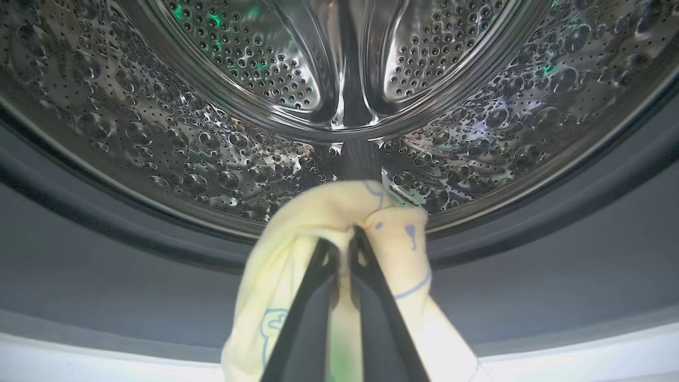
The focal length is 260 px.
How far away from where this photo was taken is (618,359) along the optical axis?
148 millimetres
